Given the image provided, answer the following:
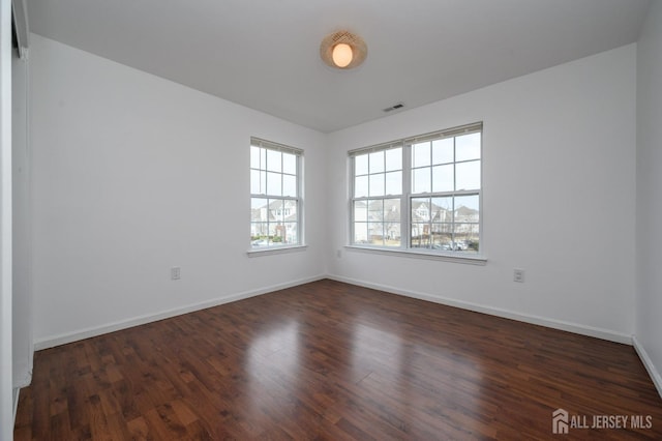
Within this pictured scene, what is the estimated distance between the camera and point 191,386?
6.06ft

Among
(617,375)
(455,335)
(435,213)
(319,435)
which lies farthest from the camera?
(435,213)

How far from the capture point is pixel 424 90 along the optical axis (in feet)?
10.7

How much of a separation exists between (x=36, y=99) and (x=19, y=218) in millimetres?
1144

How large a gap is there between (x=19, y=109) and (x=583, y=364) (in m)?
4.47

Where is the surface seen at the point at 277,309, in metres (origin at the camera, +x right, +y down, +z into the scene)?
(-0.65, 1.08, 3.36)

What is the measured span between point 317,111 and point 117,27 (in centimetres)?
228

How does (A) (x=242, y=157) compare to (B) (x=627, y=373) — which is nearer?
(B) (x=627, y=373)

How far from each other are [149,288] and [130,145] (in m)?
1.49

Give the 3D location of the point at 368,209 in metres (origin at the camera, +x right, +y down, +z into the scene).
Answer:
(0.62, -0.18, 4.52)

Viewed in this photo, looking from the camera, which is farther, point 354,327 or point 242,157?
point 242,157

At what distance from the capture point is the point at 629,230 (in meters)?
2.45

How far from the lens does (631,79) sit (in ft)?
7.97

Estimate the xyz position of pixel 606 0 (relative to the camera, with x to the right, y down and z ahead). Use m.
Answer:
(1.94, -1.55, 1.94)

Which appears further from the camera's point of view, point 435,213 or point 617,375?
point 435,213

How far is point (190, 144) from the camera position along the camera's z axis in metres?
3.24

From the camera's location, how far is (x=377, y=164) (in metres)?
4.39

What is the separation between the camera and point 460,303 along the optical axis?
11.1 ft

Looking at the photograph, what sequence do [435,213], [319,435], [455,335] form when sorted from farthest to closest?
[435,213]
[455,335]
[319,435]

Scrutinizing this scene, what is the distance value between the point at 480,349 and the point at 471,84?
9.08 ft

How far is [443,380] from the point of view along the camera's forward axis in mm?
1908

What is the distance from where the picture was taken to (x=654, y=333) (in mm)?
1948

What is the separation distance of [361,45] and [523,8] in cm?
120
